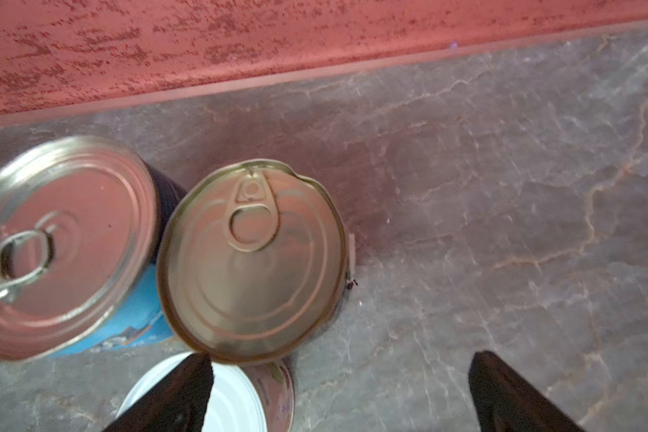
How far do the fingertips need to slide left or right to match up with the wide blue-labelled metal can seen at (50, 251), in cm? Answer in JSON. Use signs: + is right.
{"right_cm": -11.5}
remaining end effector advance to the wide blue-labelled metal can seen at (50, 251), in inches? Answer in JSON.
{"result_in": 1.2}
